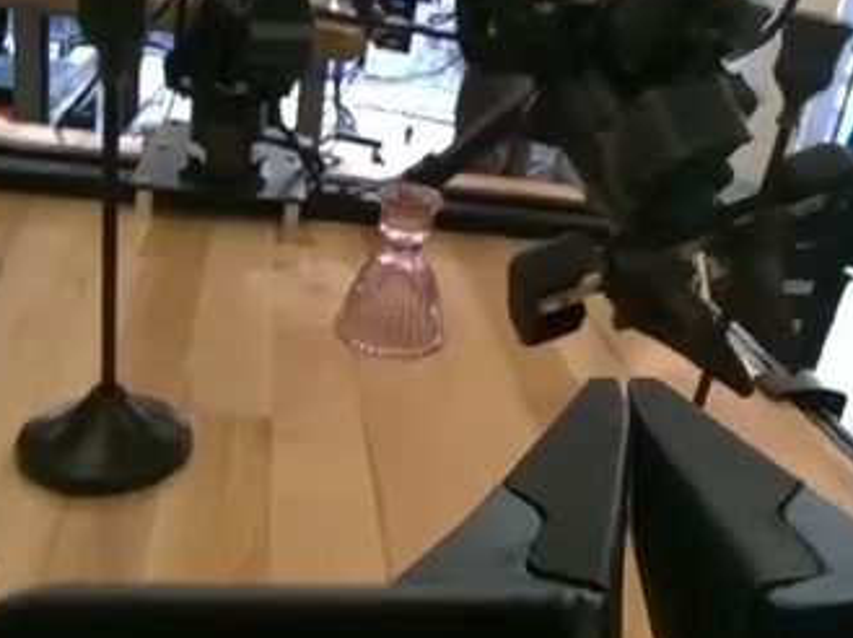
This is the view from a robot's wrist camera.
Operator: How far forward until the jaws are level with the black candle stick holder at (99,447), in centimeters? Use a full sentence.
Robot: The remaining forward travel before the fingers are even with the black candle stick holder at (99,447) is 21.0 cm.
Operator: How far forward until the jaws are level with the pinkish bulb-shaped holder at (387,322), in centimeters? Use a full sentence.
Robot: The remaining forward travel before the fingers are even with the pinkish bulb-shaped holder at (387,322) is 36.9 cm.
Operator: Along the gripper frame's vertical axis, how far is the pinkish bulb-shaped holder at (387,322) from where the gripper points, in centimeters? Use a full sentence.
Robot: In the gripper's own frame, the vertical correction needed to align with the pinkish bulb-shaped holder at (387,322) is 14.4 cm down.
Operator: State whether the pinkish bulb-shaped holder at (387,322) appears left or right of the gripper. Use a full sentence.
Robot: Relative to the end effector, the pinkish bulb-shaped holder at (387,322) falls on the left.
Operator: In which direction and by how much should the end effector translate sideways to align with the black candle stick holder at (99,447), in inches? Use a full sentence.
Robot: To line the gripper up with the black candle stick holder at (99,447), it needs to move 8.0 in left.
